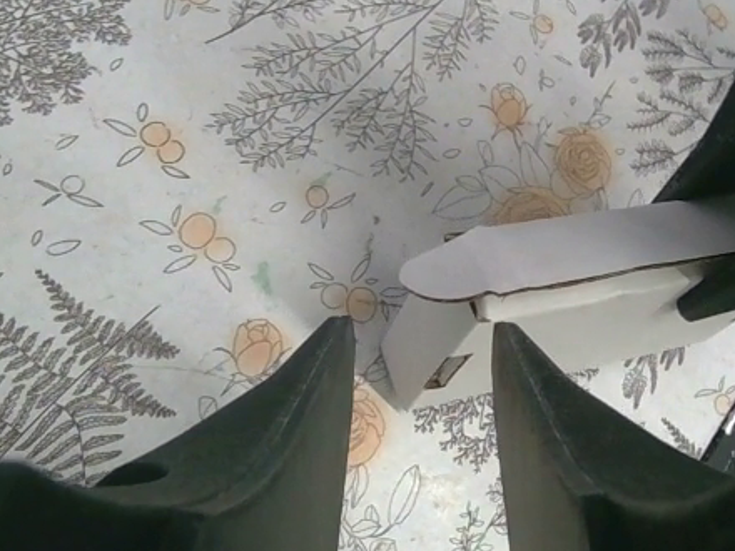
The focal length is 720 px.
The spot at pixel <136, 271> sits 24 centimetres from the camera.
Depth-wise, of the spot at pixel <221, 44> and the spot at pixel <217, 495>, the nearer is the spot at pixel <217, 495>.
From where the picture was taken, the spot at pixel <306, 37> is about 27 centimetres away.
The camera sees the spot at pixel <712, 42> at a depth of 33 centimetres.
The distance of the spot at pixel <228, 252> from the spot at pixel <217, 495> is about 19 centimetres.
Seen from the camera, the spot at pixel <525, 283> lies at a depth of 18 centimetres.
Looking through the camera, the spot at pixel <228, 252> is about 25 centimetres away.
